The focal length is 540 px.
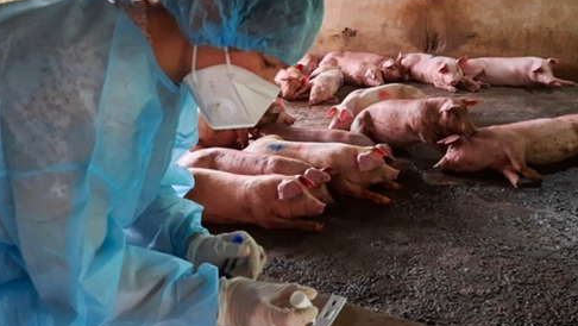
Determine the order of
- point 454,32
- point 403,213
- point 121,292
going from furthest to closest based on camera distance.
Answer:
point 454,32, point 403,213, point 121,292

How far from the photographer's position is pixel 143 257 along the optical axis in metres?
1.47

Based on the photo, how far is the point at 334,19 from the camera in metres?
8.46

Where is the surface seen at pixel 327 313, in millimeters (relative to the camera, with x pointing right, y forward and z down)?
(131, 1862, 511)

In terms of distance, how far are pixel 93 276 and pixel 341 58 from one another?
6.81 meters

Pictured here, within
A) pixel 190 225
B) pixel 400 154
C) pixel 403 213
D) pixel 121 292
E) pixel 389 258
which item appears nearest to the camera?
pixel 121 292

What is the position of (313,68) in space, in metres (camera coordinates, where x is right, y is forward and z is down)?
(0.35, 7.81, -1.38)

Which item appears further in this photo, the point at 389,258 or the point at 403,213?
the point at 403,213

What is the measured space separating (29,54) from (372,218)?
2389mm

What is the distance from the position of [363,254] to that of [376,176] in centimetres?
85

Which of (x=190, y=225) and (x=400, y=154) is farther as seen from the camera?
(x=400, y=154)

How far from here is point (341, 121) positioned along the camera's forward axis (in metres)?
5.03

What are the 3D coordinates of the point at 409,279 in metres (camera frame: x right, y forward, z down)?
(0.56, 2.57, 0.54)

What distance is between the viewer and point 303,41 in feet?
4.97

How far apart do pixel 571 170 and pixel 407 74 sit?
3.72m

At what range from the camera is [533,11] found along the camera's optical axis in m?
7.02

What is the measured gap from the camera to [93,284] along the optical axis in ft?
4.24

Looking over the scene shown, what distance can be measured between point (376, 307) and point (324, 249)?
60cm

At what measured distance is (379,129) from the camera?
4.60 m

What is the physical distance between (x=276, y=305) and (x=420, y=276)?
123cm

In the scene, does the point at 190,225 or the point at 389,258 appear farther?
the point at 389,258

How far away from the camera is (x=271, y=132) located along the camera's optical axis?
4.66m

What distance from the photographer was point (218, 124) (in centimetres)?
163
